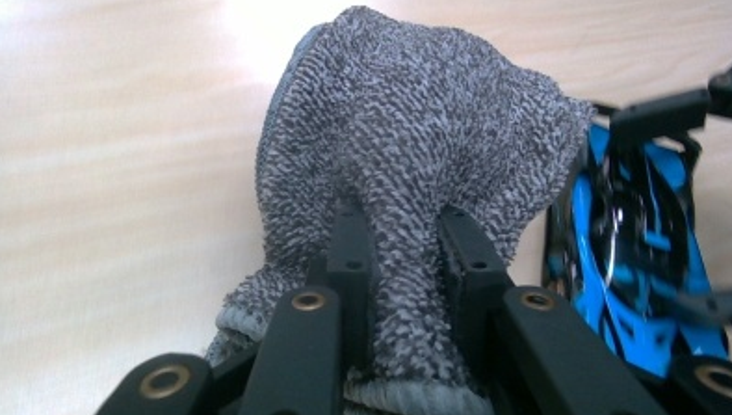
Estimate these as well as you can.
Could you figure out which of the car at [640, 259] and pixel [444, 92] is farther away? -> the car at [640, 259]
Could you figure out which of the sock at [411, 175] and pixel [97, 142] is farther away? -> pixel [97, 142]
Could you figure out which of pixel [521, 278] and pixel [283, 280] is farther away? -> pixel [521, 278]
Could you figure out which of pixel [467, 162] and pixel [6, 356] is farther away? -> pixel [6, 356]
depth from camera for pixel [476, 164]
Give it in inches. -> about 4.0 inches
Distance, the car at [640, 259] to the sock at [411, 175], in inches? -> about 5.4 inches
